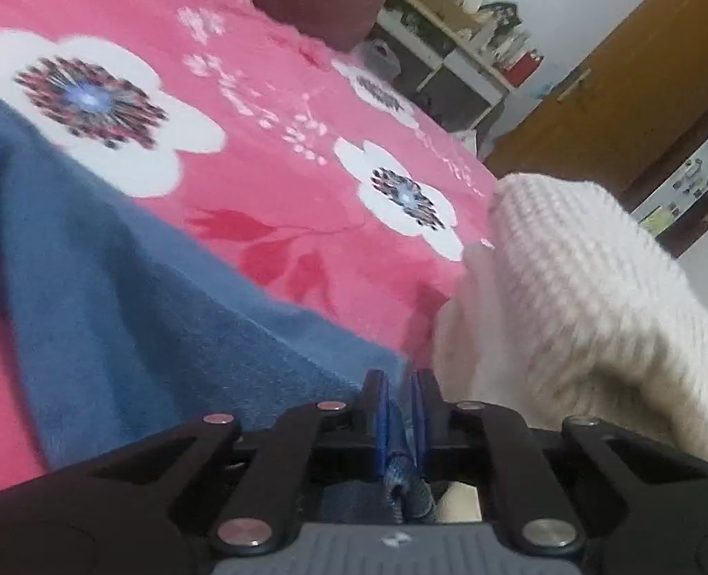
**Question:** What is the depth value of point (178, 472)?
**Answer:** around 7.2 cm

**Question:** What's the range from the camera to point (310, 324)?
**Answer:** around 38.3 cm

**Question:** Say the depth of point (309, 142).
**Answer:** around 61.3 cm

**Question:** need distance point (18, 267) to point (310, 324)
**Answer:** around 21.9 cm

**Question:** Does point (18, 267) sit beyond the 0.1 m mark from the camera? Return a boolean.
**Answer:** true

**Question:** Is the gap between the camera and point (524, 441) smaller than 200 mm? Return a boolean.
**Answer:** true

